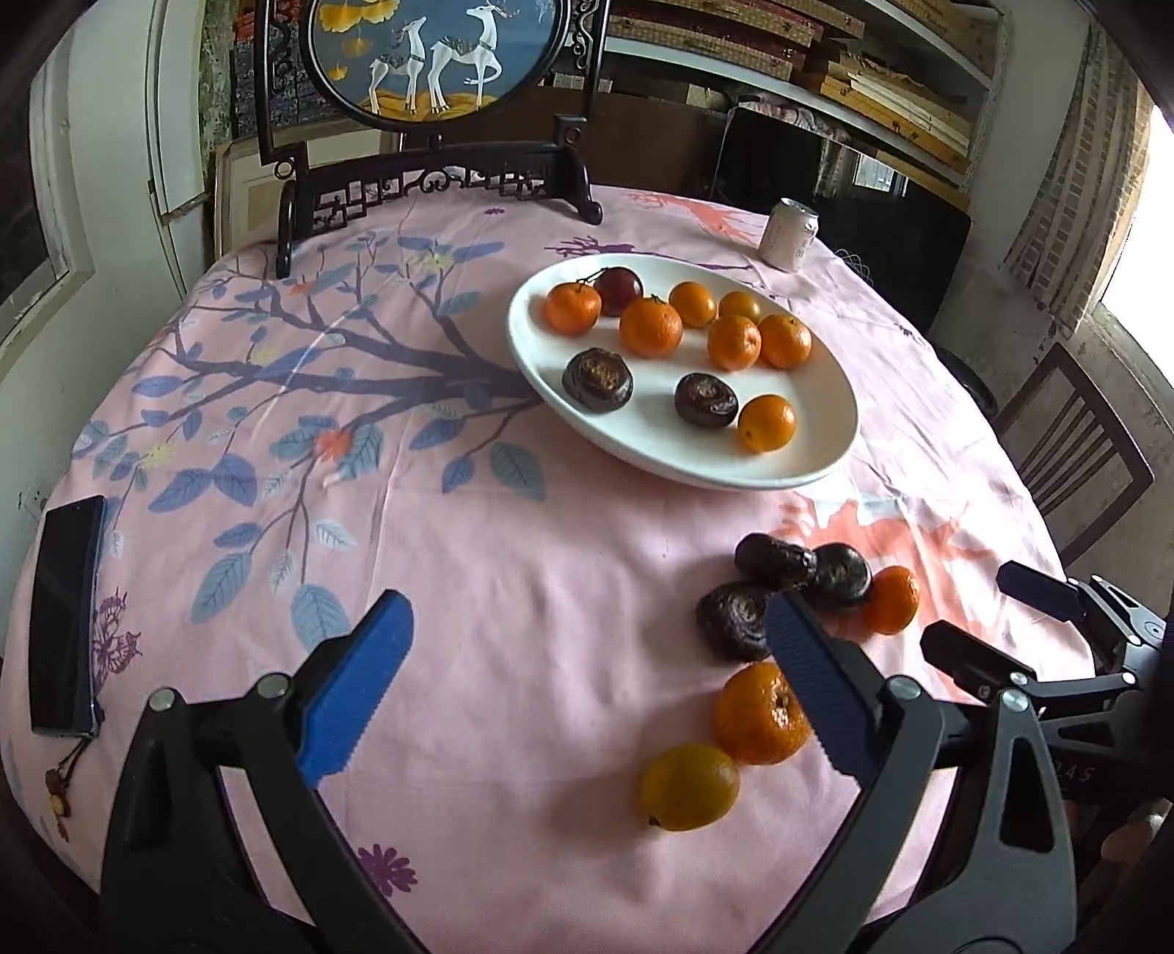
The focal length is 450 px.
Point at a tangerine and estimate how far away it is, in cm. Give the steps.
Location: (650, 323)
Endpoints: (622, 313), (679, 344)
Size in pixels = √((679 − 622)² + (344 − 313)²) = 65 px
True size ≈ 4.5 cm
Depth = focal length × true size ÷ size in pixels = 450 × 4.5 ÷ 65 = 31.2 cm
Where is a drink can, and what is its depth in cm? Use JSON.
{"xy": [792, 227], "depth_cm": 46.4}
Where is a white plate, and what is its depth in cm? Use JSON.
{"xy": [646, 432], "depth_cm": 26.4}
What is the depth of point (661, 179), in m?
1.042
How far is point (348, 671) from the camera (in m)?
0.076
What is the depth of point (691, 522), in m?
0.236
